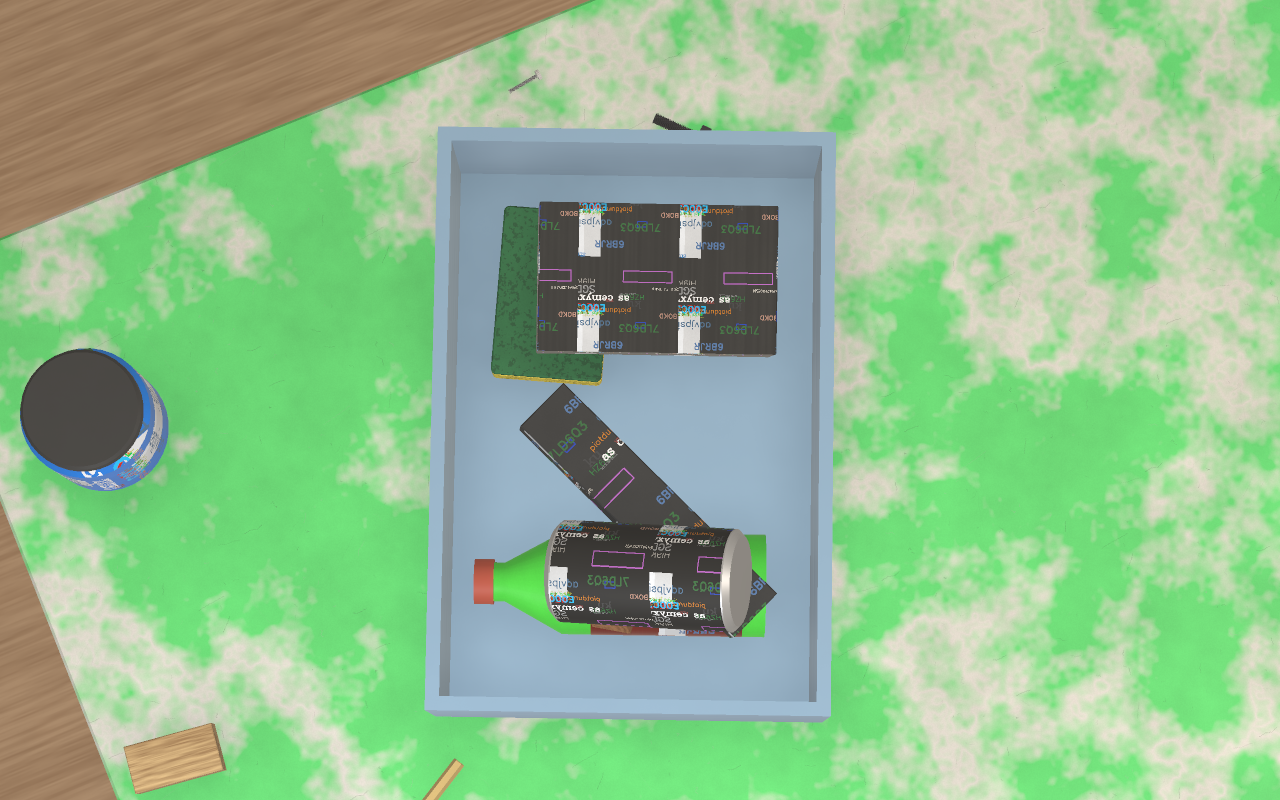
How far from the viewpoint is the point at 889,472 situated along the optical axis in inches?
95.95

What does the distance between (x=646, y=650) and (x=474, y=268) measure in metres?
0.286

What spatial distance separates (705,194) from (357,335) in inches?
10.10

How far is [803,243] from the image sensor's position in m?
2.453

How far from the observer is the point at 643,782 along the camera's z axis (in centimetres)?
241.2

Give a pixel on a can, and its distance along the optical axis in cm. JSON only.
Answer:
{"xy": [648, 575], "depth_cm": 226.5}

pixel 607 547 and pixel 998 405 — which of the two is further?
pixel 998 405

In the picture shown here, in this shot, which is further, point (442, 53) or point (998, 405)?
point (442, 53)

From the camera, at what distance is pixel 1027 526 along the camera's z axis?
2.432m

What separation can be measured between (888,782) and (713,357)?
12.22 inches

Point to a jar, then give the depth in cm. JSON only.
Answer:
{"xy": [94, 419], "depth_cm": 232.7}

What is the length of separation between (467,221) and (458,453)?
6.29 inches

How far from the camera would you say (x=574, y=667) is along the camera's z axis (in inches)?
95.23

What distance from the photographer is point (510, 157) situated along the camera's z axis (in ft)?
7.874

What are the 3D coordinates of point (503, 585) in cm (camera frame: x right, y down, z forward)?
(-9.0, 12.3, 237.9)

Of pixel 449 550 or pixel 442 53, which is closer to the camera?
pixel 449 550

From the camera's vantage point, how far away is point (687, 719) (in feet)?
7.870

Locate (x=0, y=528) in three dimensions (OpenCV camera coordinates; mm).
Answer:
(-573, 115, 3217)

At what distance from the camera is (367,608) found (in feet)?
7.963
